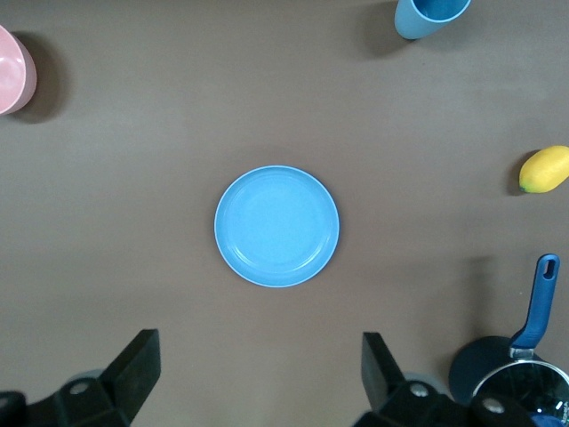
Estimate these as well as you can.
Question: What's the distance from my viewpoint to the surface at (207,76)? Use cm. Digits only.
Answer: 52.9

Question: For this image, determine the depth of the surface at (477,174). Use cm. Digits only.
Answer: 55.2

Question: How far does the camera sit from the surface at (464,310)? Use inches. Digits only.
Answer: 23.3

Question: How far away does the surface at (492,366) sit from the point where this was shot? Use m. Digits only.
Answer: 0.534

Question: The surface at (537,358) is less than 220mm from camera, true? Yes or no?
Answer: no

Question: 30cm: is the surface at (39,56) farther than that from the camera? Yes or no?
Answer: yes

